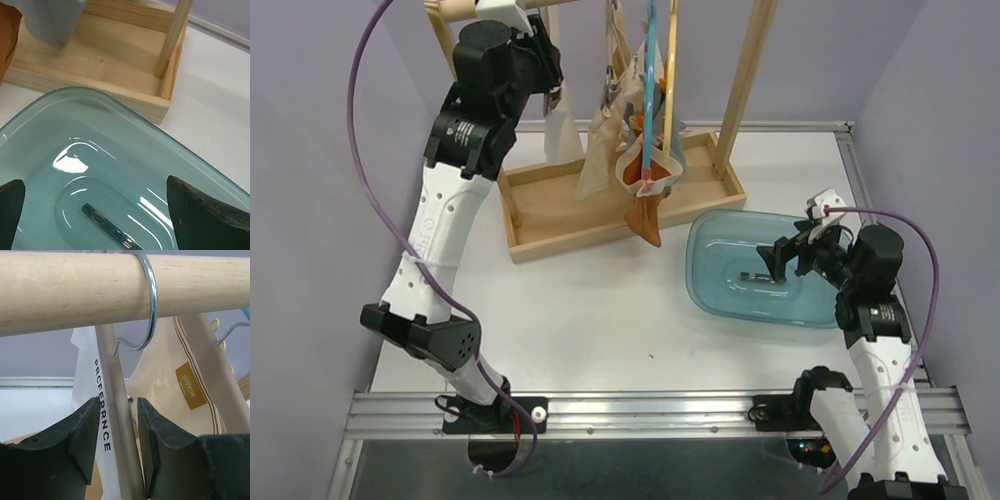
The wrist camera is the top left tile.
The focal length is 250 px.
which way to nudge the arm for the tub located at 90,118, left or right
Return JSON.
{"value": "left"}
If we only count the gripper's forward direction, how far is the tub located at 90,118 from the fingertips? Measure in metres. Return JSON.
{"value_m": 0.197}
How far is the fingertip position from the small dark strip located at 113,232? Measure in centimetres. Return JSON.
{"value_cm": 20.1}
